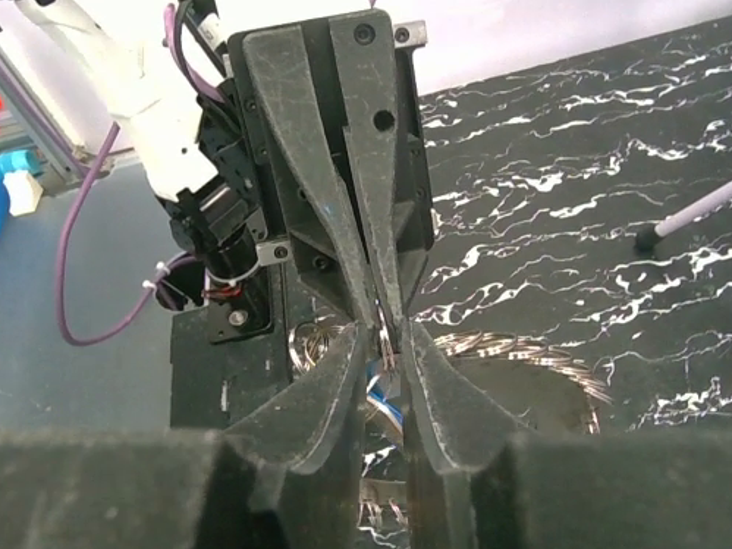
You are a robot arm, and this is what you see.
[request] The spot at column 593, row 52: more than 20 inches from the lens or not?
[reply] Yes
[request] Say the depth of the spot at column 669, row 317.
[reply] 20.3 inches
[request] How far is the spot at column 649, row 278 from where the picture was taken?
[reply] 21.6 inches
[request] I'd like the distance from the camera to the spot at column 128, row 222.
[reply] 30.3 inches
